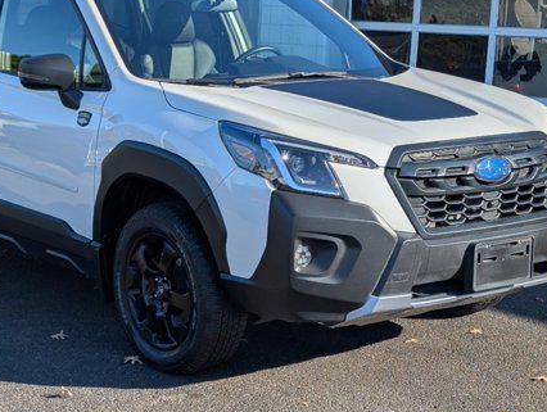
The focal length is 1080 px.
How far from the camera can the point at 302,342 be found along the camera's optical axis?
5486 millimetres

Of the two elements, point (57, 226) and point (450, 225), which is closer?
point (450, 225)

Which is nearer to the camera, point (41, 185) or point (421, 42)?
point (41, 185)

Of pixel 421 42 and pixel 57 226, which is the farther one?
pixel 421 42

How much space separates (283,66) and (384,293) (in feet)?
5.07

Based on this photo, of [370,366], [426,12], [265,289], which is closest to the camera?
[265,289]

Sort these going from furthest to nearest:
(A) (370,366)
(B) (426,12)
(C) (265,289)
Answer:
(B) (426,12)
(A) (370,366)
(C) (265,289)

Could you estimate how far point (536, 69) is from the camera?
11301mm

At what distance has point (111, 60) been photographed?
5087 millimetres

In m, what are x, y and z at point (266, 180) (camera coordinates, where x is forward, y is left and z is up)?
(4.29, 0.03, 0.10)

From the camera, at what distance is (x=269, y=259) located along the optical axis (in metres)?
4.30

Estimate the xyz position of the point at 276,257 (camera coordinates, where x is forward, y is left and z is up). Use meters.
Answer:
(4.28, -0.01, -0.20)

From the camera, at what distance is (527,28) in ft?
37.3

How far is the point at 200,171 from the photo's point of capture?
4517 millimetres

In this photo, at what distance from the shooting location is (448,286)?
4.58 m

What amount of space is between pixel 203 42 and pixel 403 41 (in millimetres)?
7547

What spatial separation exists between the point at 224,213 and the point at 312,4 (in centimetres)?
222

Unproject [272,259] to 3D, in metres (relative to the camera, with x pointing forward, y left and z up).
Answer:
(4.29, 0.00, -0.21)

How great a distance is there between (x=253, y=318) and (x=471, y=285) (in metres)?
0.95

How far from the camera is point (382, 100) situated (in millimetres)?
4918

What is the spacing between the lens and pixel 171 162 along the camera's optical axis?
464cm

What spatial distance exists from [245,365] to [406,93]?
4.89 ft

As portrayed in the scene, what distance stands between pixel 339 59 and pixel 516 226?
1566 millimetres
